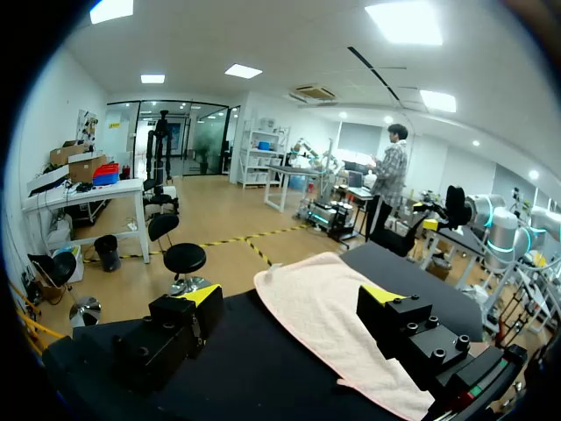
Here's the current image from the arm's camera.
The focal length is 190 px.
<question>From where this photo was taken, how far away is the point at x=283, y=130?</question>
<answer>3.90 m</answer>
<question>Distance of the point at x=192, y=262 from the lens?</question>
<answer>1.03 m</answer>
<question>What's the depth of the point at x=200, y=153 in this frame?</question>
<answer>4.23 m</answer>
